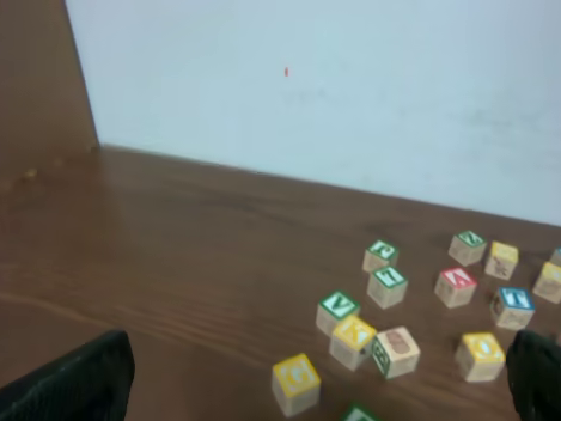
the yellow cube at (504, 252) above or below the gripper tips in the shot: above
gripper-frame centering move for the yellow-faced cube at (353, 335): 3.2 centimeters to the right, 17.5 centimeters down
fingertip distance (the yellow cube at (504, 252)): 43.8 centimeters
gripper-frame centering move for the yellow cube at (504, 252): 22.6 centimeters to the right, 17.5 centimeters down
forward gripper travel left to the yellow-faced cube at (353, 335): 19.2 centimeters
